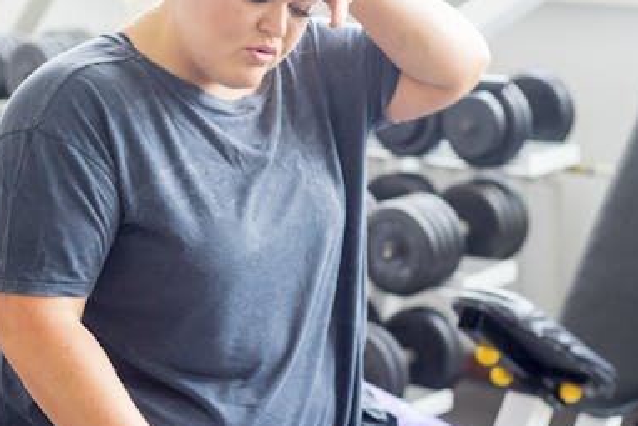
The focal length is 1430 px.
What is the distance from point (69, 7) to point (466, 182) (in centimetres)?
179

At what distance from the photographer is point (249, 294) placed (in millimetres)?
1376

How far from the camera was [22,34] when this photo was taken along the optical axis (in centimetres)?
389

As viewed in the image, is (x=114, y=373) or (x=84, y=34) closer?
(x=114, y=373)

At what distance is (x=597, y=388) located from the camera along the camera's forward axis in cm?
201

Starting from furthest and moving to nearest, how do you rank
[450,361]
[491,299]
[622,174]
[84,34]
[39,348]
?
[84,34]
[450,361]
[622,174]
[491,299]
[39,348]

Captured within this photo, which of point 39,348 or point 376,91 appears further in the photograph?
point 376,91

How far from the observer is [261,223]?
54.7 inches

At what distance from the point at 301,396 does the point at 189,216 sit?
0.79 ft

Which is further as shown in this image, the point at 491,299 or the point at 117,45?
the point at 491,299

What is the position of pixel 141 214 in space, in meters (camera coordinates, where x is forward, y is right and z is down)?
(1.32, -0.17, 0.00)

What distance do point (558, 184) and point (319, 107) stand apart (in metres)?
2.09

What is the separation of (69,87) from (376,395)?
0.55m

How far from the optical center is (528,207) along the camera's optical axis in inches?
140

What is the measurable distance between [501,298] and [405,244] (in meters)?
0.96

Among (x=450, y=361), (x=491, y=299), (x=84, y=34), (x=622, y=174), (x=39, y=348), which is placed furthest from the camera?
(x=84, y=34)

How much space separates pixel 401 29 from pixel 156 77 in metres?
0.28

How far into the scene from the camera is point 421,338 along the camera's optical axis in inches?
122

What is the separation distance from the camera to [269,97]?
4.82 ft

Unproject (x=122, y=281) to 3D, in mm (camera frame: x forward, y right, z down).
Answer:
(1352, -187, 65)

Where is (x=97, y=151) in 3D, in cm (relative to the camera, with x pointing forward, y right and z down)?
(130, -20, -6)

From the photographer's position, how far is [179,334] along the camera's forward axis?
1361 mm

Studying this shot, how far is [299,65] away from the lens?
1.52 metres
